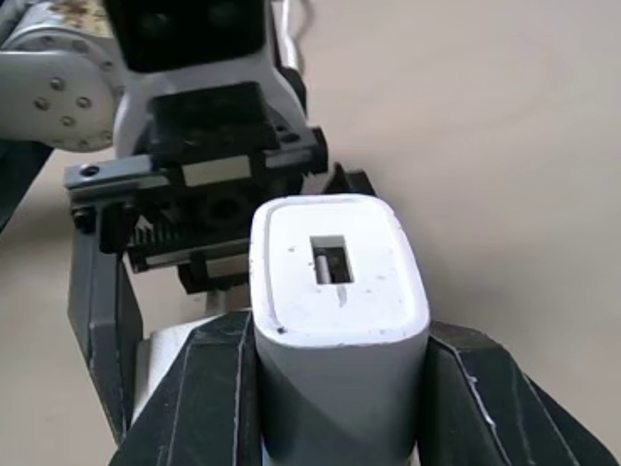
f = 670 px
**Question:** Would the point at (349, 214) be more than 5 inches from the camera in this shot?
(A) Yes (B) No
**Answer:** B

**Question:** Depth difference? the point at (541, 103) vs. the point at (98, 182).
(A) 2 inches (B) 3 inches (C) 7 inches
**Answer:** C

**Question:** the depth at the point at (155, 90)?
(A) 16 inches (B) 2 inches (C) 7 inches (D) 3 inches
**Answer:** C

